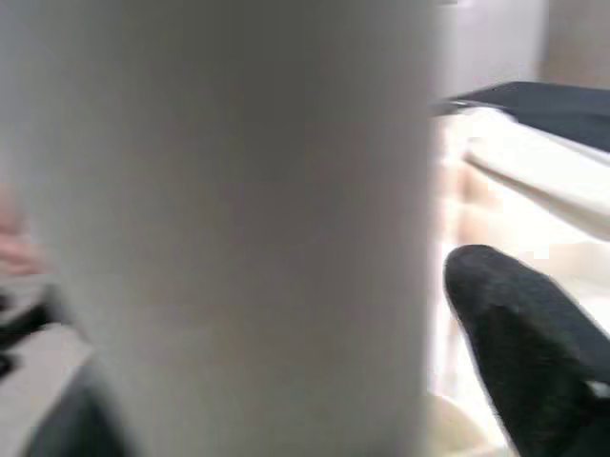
How far from the camera would you say the spot at (344, 44) is? Answer in a sentence.
Measured from the camera, the spot at (344, 44) is 0.043 m away.
i need the depth for the spot at (229, 67)
Answer in a sentence.
The spot at (229, 67) is at a depth of 0.041 m.
camera to the spot at (502, 401) longer than camera to the spot at (216, 123)? Reply YES or NO.
YES
